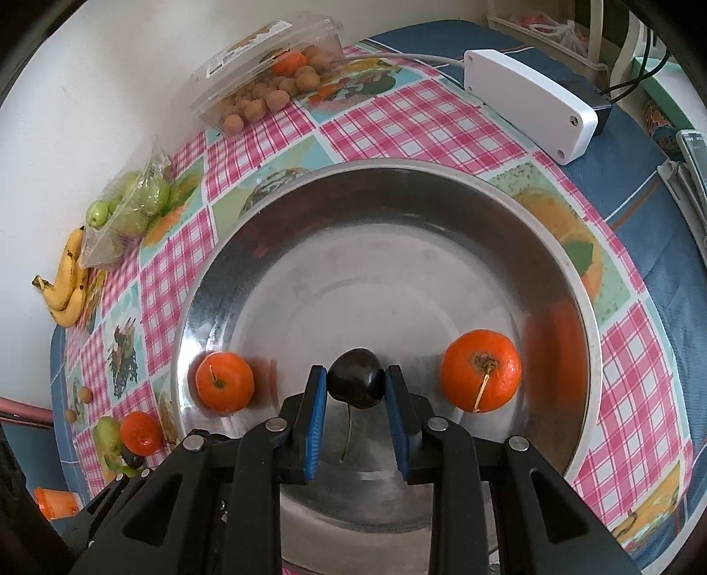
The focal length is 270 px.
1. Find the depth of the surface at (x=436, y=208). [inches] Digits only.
5.4
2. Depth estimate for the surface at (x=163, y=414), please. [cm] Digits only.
18.3
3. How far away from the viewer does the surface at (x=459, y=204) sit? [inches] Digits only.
5.0
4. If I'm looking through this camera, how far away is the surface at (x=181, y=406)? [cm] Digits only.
13.9
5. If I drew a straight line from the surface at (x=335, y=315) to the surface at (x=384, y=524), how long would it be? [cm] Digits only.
12.6
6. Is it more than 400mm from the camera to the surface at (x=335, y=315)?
No.
